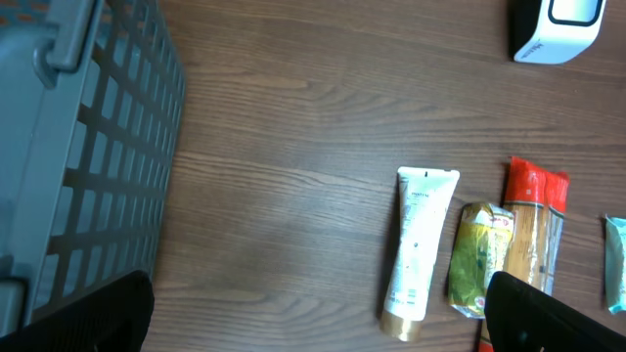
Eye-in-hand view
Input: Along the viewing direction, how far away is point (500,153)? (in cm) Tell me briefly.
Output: Along the camera's viewing axis, point (500,153) is 45.0 cm out.
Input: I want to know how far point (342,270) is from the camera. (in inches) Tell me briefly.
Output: The depth of point (342,270) is 16.0 in.
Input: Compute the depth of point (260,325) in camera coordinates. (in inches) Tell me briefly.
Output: Relative to the camera, point (260,325) sits at a depth of 15.3 in.
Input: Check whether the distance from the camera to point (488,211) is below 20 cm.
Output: No.
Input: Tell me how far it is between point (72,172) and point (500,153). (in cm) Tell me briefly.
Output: The segment joining point (72,172) and point (500,153) has a length of 48.6 cm.
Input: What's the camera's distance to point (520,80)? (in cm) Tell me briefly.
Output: In this image, the depth of point (520,80) is roughly 46.8 cm.
